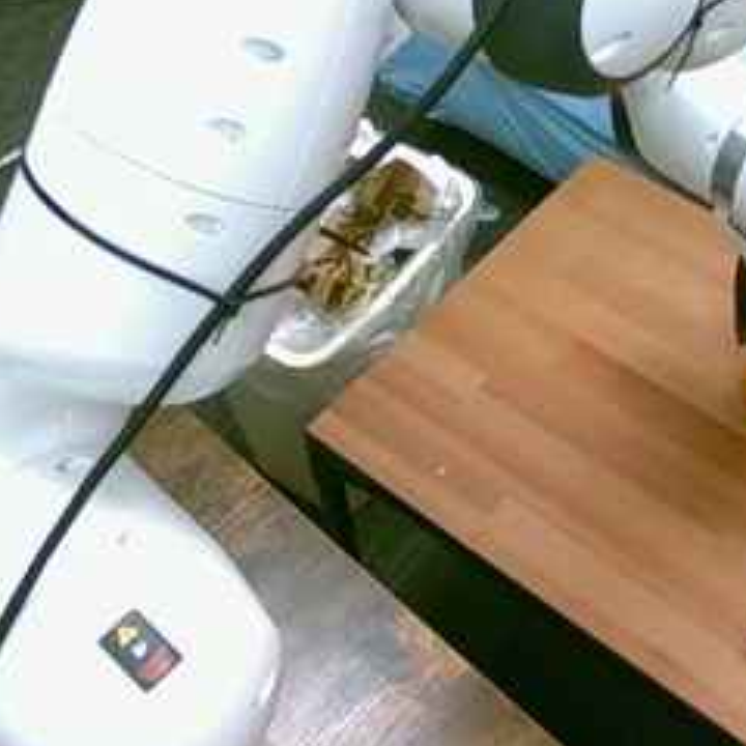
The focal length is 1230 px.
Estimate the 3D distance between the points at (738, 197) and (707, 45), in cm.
21.3
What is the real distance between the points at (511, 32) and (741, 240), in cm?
61.5
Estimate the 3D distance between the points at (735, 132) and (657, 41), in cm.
35.2
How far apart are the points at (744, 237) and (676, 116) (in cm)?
22.1
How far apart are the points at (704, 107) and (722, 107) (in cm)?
1.3
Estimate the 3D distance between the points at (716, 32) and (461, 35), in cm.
18.1
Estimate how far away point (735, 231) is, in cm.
102.6
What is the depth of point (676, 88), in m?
0.832
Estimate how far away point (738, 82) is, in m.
0.822
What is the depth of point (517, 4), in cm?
43.6
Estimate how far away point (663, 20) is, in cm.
45.5
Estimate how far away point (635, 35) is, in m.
0.451
